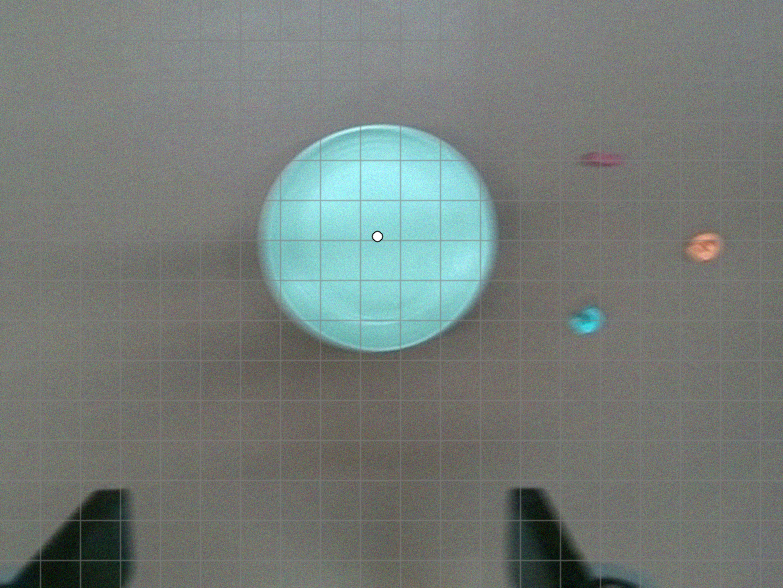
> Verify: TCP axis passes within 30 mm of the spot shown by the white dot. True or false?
false
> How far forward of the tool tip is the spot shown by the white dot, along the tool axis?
416 mm
